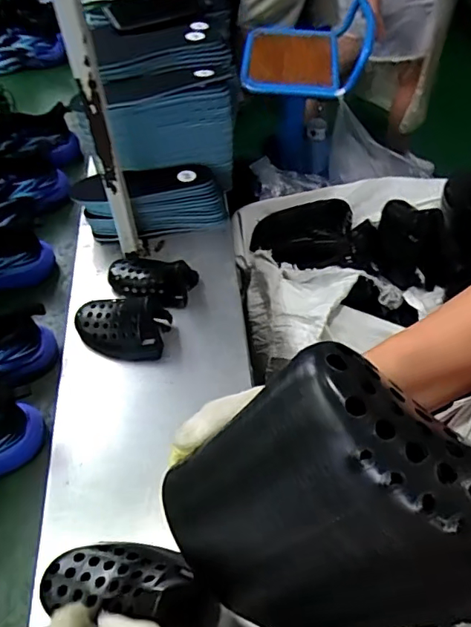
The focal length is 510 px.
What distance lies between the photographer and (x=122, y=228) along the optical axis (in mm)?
717

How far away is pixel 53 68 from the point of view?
42.29 inches

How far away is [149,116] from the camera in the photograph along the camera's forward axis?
2.288ft

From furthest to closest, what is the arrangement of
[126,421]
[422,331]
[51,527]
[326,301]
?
[326,301] > [126,421] > [51,527] > [422,331]

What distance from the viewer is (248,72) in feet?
4.727

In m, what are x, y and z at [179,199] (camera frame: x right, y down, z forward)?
(-0.083, -0.167, 0.751)

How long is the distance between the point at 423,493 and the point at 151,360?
483mm

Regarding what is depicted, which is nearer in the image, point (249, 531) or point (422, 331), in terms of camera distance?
point (249, 531)

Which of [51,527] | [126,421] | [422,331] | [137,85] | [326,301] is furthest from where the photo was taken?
[326,301]

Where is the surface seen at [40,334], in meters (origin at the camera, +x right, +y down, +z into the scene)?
(-0.246, 0.026, 0.638)

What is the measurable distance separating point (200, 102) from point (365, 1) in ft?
3.526

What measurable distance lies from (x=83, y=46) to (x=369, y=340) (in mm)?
570

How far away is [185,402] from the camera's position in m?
0.621

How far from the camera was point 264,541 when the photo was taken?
277mm

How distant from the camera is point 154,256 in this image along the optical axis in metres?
0.763

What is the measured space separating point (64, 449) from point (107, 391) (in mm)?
83

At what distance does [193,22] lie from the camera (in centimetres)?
77.1

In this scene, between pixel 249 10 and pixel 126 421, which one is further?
pixel 249 10

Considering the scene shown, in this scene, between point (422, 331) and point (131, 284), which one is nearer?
point (422, 331)

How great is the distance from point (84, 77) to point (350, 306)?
0.517m

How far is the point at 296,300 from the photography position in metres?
0.857

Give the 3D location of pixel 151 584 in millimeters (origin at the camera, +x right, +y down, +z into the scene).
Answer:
(-65, 210, 390)

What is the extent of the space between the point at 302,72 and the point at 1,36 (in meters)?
0.871
